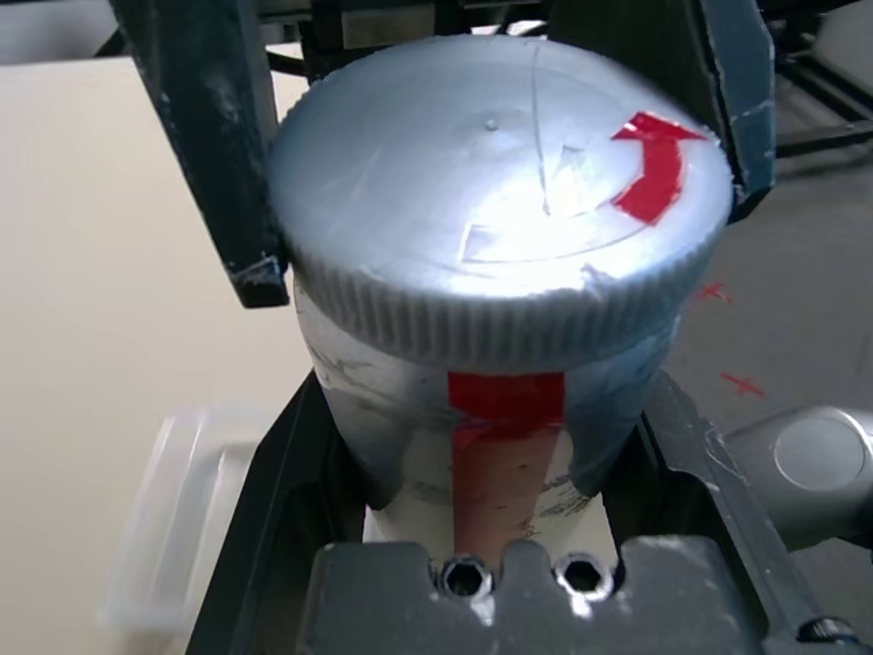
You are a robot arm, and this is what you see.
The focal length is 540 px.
Prompt: In the camera's image, would moving the red arrow straight to the right head it toward the ribbed cap at pixel (498,205)?
Response: No

Prompt: Which side of the ribbed cap at pixel (498,205) is the midpoint between the ribbed cap at pixel (498,205) and the red arrow, left or right?
Response: Right

